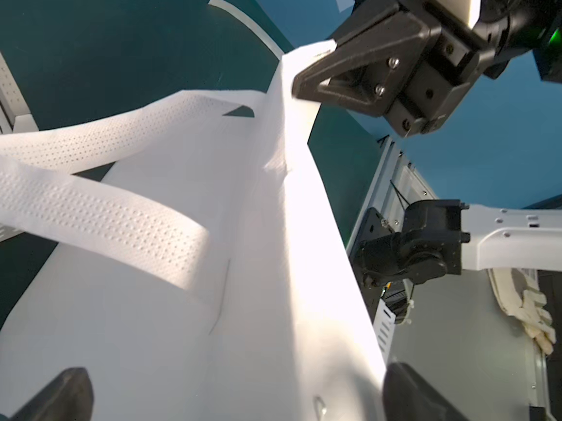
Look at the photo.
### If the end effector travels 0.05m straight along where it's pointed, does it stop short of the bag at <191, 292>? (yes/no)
No.

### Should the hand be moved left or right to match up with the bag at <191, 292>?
Left, as far as I can tell.

